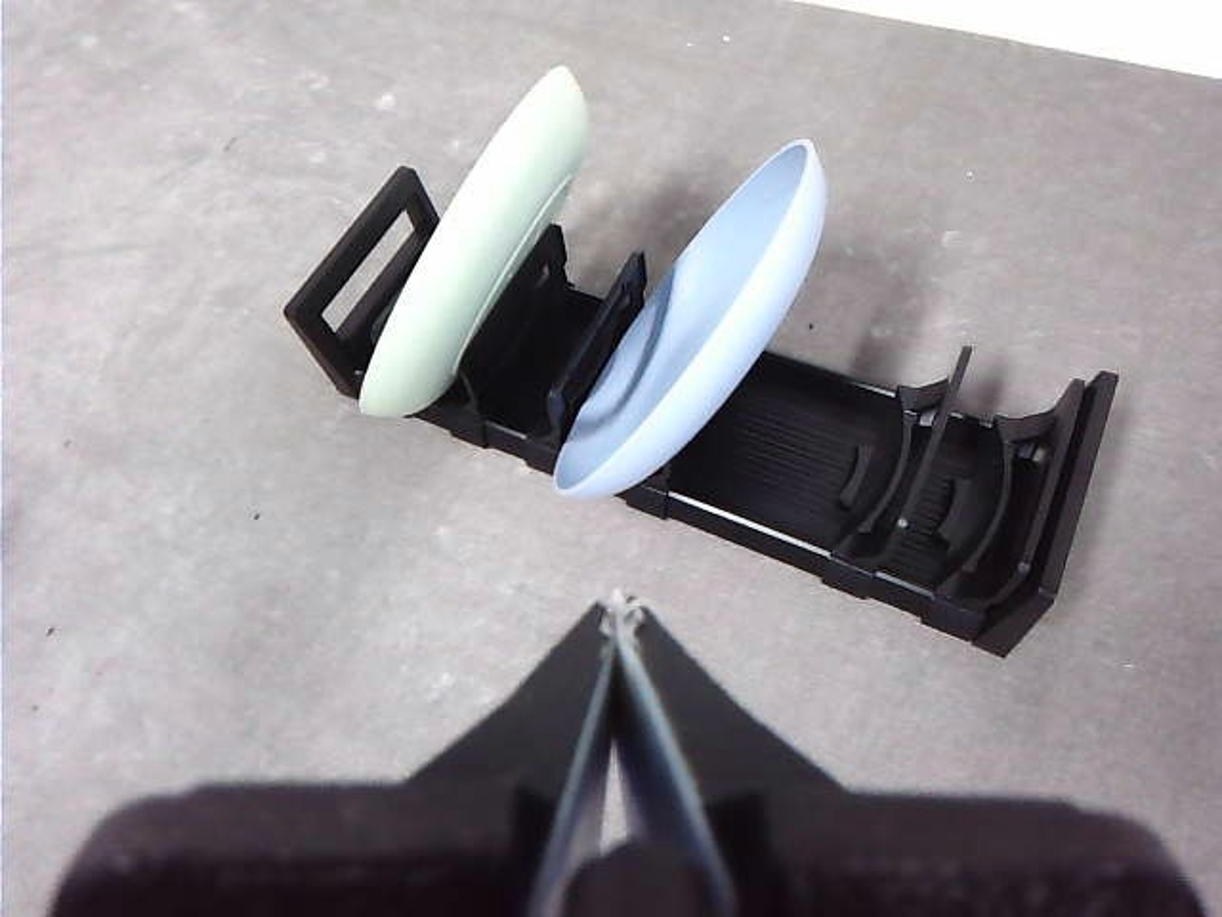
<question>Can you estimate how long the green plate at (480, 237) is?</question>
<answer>approximately 6.7 in</answer>
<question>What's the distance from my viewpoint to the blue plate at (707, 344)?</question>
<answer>approximately 12.2 in</answer>
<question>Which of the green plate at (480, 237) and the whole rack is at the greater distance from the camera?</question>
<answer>the whole rack</answer>
